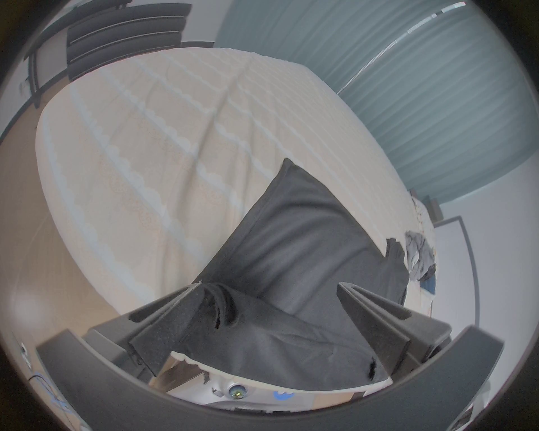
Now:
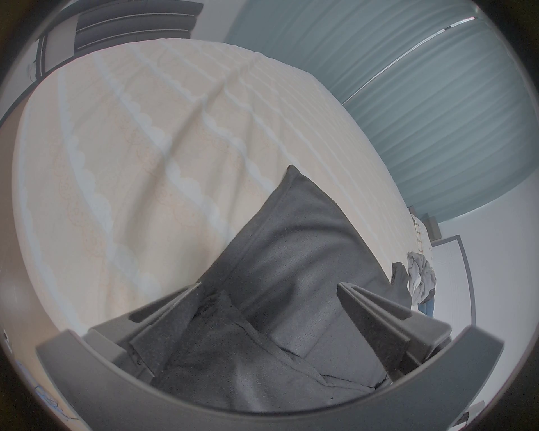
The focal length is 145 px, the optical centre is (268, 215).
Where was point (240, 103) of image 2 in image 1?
[241, 109]
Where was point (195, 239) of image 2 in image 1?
[222, 213]
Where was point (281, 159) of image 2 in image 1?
[278, 153]
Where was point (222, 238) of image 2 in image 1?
[240, 212]
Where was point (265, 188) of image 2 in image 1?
[267, 176]
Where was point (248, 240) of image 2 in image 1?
[257, 213]
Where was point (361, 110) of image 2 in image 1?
[357, 96]
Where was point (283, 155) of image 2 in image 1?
[279, 150]
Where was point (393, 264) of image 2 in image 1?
[387, 240]
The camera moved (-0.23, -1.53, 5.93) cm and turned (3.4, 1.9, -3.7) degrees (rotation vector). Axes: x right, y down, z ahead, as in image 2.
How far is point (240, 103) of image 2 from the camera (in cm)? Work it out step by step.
In image 1: (241, 109)
Lens distortion: too large to triangulate
Estimated depth ≈ 19.5 cm
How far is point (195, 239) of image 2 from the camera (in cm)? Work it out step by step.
In image 1: (222, 213)
Lens distortion: too large to triangulate
Estimated depth ≈ 10.9 cm
